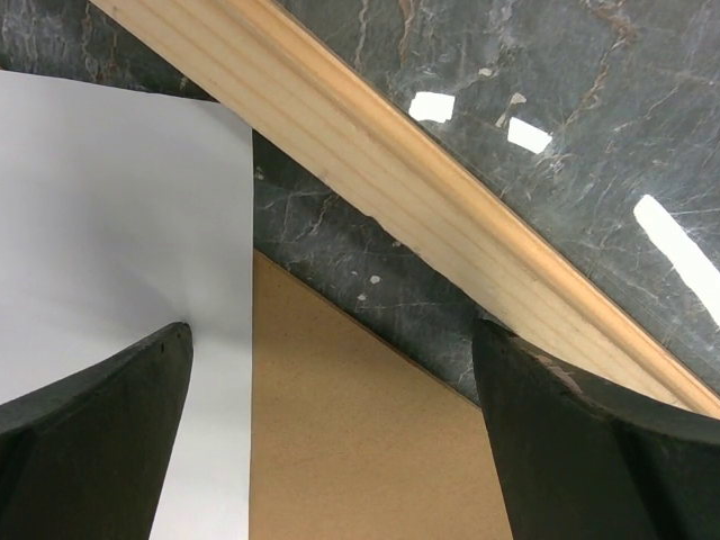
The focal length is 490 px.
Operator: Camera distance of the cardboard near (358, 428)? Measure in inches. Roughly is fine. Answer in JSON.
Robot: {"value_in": 7}
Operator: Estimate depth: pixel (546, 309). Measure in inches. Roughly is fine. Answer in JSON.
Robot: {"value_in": 5}
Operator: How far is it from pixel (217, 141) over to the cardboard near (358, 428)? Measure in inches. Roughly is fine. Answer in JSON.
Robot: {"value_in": 4}
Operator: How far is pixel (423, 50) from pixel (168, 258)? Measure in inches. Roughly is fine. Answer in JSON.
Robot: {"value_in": 3}
